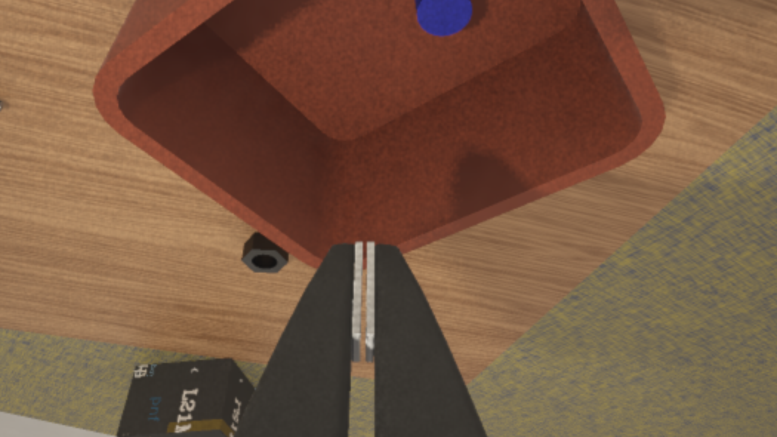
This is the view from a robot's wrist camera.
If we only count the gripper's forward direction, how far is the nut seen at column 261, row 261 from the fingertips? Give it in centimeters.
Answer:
19cm ahead.
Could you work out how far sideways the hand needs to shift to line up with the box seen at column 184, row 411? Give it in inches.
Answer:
Roughly 6in left.
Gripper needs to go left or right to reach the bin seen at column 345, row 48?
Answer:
Hmm, left.
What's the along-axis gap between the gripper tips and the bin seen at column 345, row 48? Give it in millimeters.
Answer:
Around 148mm forward.
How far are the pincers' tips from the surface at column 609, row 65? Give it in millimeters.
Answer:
Something like 139mm.
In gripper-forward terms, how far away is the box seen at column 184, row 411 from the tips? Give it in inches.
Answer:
Approximately 8in.
